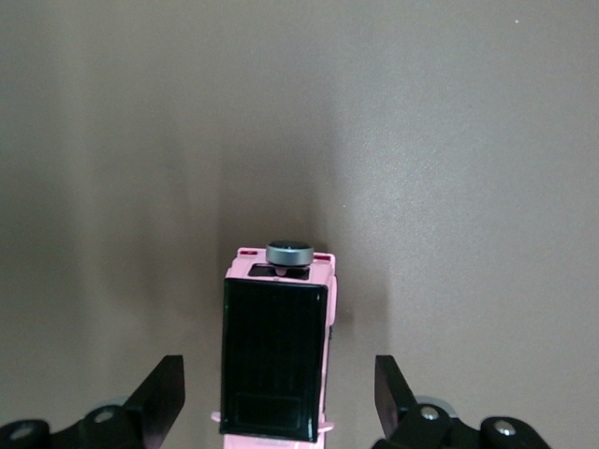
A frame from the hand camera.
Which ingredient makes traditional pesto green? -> Basil
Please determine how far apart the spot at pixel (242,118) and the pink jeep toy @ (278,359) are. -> I'd say 118 mm.
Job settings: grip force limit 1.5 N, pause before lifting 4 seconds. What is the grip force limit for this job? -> 1.5 N
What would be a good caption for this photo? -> A pink item with a glossy black panel sits near a robot gripper.
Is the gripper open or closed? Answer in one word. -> Open
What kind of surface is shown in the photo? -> It is a plain, smooth greyish surface with a soft sheen.
